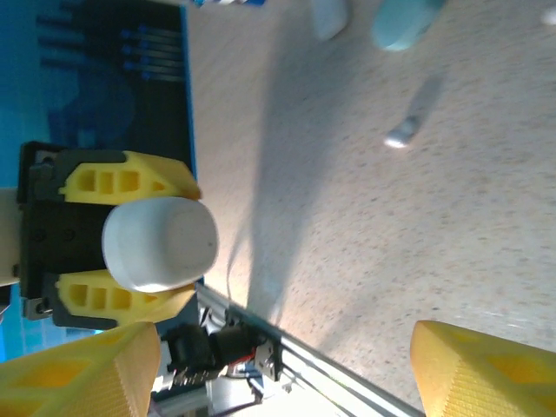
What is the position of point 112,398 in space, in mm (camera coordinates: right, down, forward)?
(-34, 38, 69)

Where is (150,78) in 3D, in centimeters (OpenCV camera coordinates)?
(-31.3, -32.5, 82.2)

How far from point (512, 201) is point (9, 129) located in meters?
0.857

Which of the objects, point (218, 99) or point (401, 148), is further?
point (218, 99)

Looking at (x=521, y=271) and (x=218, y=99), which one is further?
(x=218, y=99)

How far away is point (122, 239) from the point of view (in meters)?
0.132

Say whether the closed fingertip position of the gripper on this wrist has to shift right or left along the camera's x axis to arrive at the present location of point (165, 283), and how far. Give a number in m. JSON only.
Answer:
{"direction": "left", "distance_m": 0.046}

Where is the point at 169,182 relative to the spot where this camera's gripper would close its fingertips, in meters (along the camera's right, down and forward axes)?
(-0.051, -0.048, 0.061)

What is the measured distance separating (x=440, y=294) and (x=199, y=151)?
634 millimetres

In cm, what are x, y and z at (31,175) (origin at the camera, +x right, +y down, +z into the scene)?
(-12.8, -1.9, 17.4)

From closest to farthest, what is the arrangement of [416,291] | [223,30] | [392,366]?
[416,291]
[392,366]
[223,30]

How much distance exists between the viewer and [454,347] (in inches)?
2.85

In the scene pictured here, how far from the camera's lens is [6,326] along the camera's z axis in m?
0.658

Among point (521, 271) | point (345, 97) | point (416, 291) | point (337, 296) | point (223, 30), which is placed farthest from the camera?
point (223, 30)

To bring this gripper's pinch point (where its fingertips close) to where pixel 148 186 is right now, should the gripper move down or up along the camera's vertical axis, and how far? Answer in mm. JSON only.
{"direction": "up", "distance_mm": 46}

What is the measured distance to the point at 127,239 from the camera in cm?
13.1

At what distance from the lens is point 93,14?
76.2 cm

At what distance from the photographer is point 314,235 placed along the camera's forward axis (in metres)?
0.416

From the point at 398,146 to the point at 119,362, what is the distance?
28.0 cm

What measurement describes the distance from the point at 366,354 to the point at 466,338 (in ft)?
0.996

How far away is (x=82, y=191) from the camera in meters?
0.164

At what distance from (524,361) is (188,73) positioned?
879mm

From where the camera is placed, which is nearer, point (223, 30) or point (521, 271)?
point (521, 271)

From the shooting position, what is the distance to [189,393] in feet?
2.697

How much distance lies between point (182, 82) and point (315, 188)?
61.5 cm

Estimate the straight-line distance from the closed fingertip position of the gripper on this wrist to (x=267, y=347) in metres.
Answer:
0.473

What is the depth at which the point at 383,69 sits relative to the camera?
0.306 m
